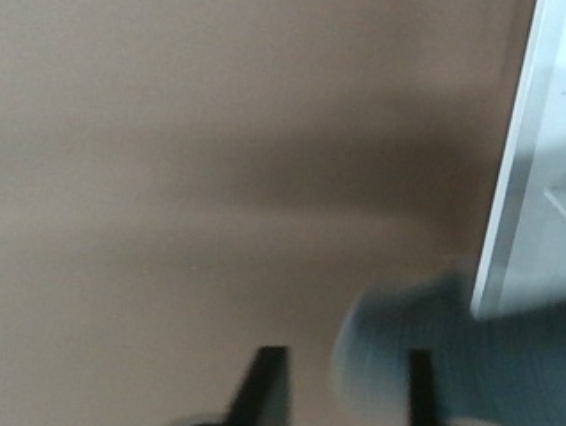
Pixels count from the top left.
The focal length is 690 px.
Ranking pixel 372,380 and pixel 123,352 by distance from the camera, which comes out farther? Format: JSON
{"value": "pixel 123,352"}
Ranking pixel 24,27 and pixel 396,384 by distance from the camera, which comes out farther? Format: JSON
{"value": "pixel 24,27"}
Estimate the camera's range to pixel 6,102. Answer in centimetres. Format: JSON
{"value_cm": 27.2}
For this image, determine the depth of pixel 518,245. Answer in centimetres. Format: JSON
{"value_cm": 30.3}
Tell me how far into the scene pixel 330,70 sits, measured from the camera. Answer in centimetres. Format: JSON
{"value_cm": 26.8}
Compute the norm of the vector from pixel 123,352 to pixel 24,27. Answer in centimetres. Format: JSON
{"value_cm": 14.7}
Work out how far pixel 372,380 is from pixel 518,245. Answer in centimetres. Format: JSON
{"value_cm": 12.8}
